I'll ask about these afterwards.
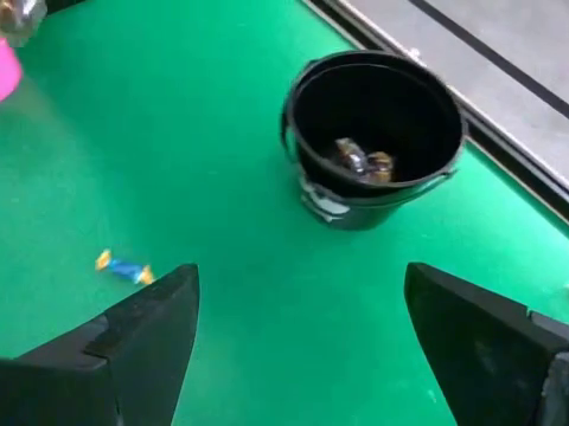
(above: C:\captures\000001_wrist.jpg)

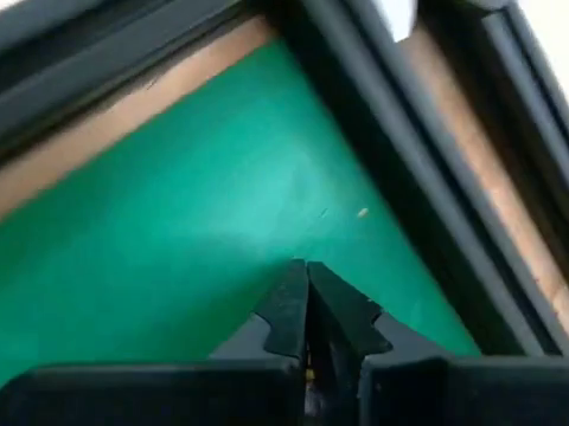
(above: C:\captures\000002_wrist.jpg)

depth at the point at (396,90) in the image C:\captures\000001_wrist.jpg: 36.6 cm.
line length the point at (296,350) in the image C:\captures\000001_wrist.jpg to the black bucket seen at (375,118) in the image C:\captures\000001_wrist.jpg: 24.2 cm.
